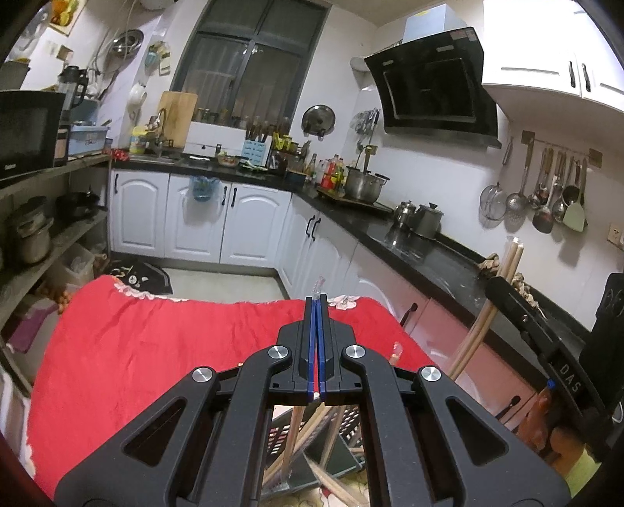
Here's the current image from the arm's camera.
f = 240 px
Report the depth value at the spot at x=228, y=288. 60.3 inches
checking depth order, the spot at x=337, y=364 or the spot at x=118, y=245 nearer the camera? the spot at x=337, y=364
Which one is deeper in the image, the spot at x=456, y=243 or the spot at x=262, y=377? the spot at x=456, y=243
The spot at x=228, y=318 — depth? 18.6 inches
